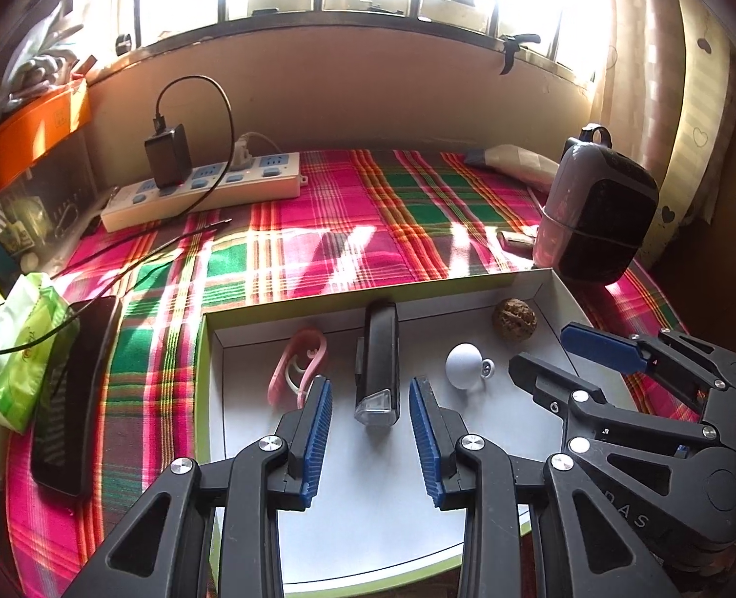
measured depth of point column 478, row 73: 37 centimetres
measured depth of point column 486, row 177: 39 centimetres
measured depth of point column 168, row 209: 27 centimetres
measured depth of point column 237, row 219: 27 centimetres
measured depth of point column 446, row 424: 8 centimetres
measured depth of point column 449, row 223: 29 centimetres
